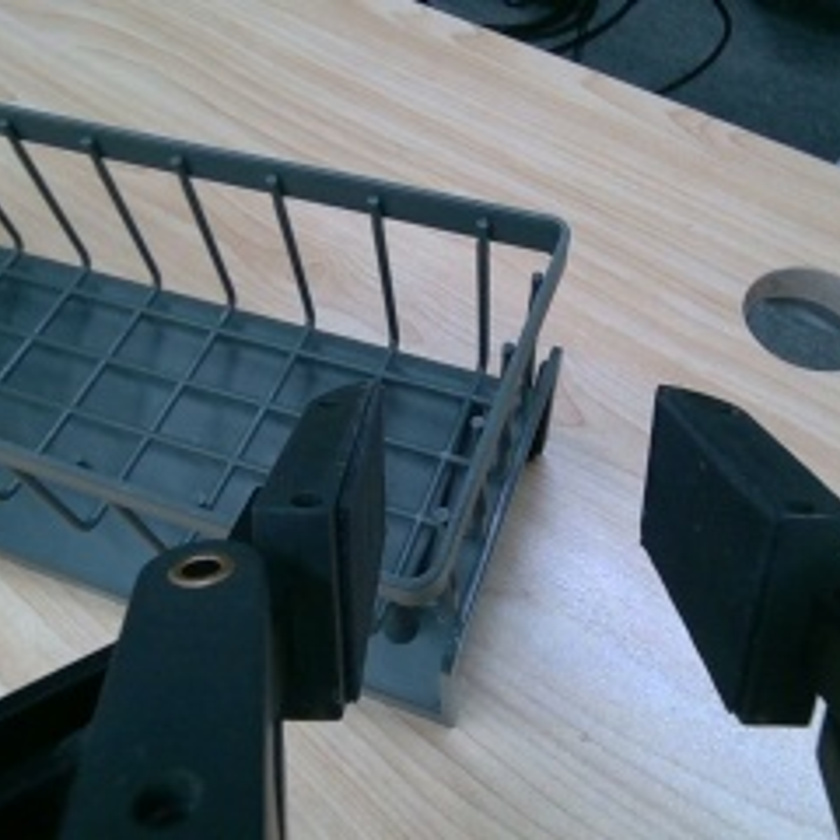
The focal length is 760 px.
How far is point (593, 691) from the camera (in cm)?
21.4
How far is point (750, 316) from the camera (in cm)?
29.7
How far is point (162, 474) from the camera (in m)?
0.212
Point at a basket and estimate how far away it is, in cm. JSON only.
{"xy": [43, 306], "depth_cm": 25.3}
